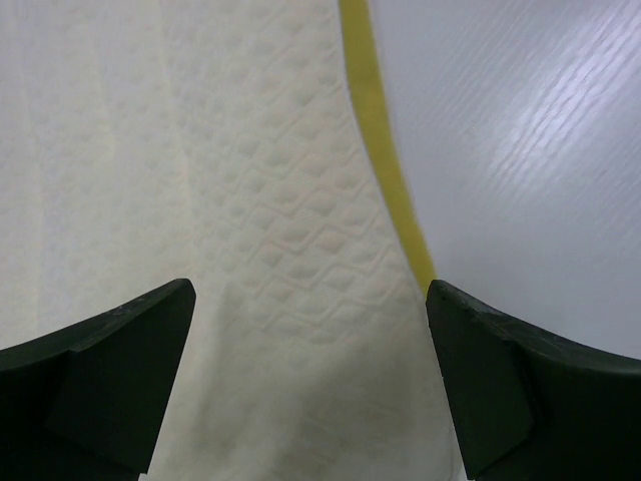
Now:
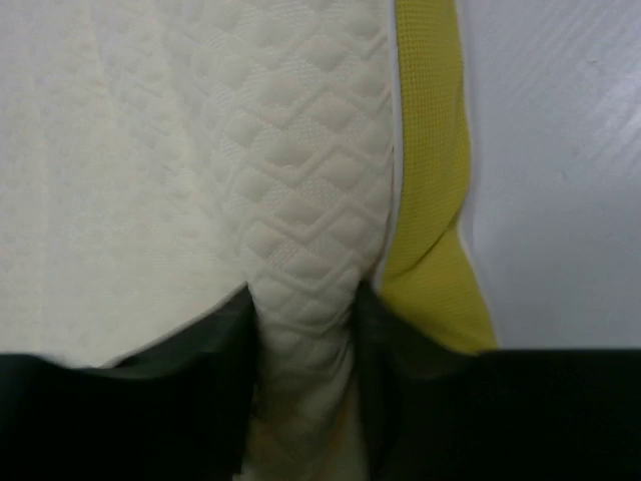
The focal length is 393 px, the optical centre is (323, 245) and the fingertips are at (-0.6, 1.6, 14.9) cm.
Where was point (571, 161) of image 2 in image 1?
[458, 191]
